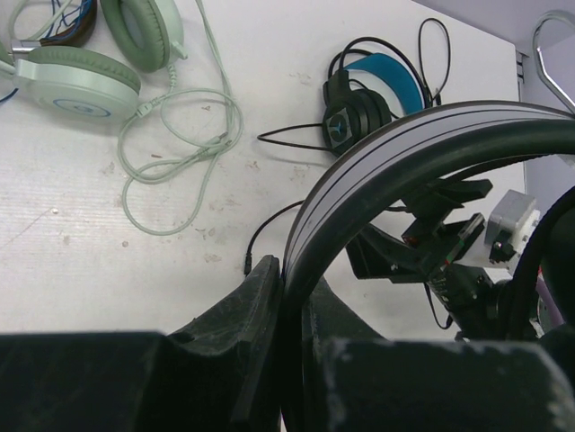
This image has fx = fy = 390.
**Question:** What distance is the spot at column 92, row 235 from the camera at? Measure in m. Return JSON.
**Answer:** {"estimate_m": 0.439}

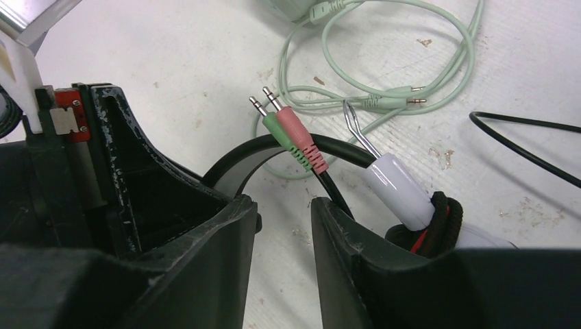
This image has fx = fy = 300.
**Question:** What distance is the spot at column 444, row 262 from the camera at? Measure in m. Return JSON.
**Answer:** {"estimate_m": 0.033}

